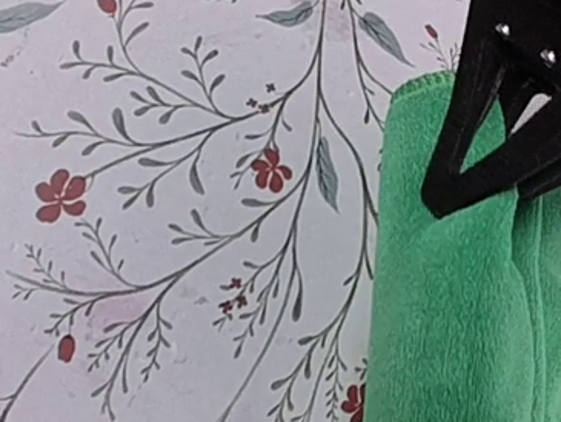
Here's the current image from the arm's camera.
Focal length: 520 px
Relative to the camera, the plain bright green cloth towel at column 494, row 358 sits at a depth of 13.4 cm.
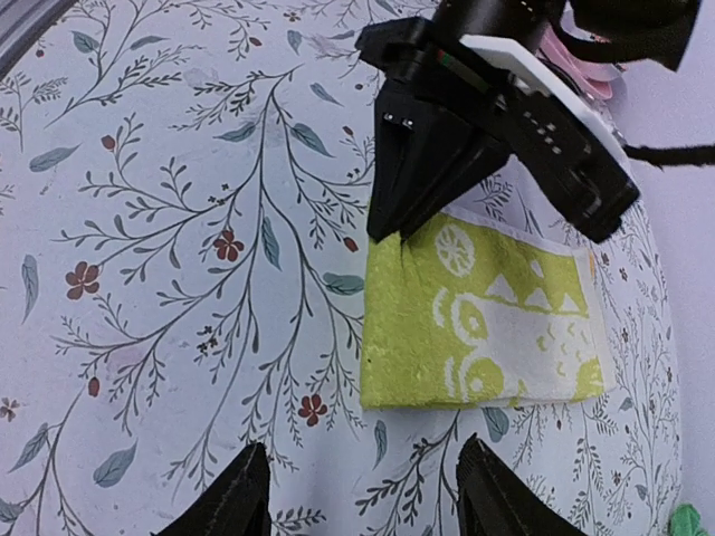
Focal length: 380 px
Relative to the camera, the towel at column 480, row 324 sits at a depth of 20.6 cm.
